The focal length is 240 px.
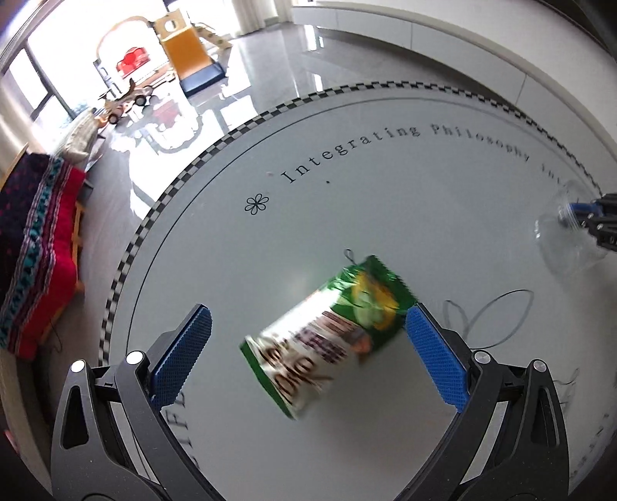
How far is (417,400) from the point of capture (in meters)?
0.128

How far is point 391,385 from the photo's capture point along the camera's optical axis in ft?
0.450

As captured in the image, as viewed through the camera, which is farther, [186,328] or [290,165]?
[290,165]

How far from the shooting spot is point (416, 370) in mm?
138

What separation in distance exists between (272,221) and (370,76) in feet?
4.400

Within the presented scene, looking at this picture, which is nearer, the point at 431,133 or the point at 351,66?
the point at 431,133

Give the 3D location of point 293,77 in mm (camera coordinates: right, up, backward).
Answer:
(-100, 1023, -1189)

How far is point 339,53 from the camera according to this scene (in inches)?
52.70

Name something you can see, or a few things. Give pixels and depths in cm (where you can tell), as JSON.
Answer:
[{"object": "clear plastic cup", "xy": [567, 251]}, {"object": "small slide", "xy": [188, 54]}, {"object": "round white table", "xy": [347, 184], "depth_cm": 21.2}]

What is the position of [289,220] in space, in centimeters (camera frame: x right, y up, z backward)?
(-1.8, 2.2, -20.5)

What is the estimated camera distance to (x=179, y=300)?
18.7 cm

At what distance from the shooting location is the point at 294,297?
176 mm

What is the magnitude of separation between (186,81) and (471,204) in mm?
2130

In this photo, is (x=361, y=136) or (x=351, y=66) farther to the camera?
(x=351, y=66)

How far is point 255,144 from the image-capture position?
0.257 metres

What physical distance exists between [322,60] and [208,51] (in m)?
1.597

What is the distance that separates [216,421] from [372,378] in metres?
0.125

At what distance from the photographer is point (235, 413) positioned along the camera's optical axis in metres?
0.141
